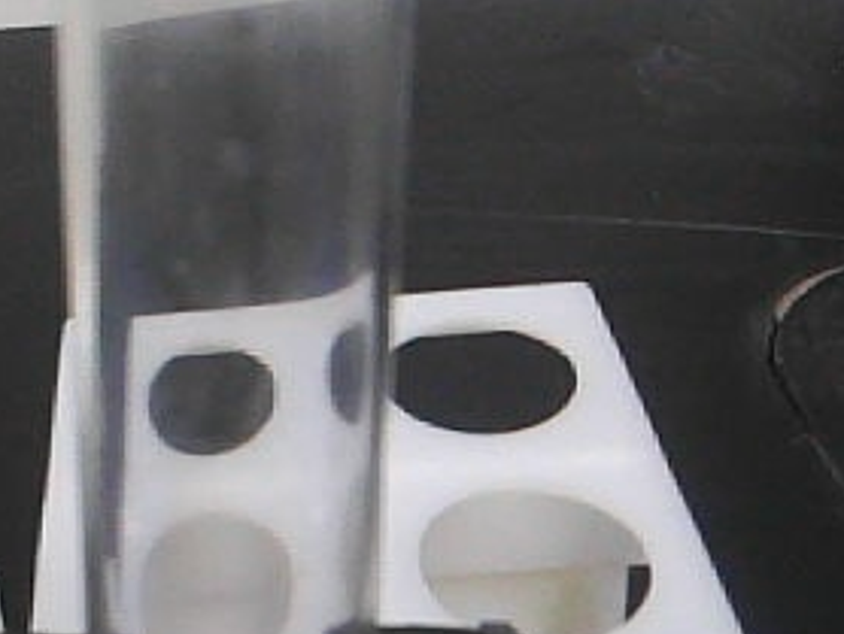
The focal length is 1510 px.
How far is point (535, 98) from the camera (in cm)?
45.5
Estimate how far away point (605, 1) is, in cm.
50.6
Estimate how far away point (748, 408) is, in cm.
33.3
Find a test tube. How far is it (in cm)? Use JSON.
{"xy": [235, 13], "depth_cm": 7.7}
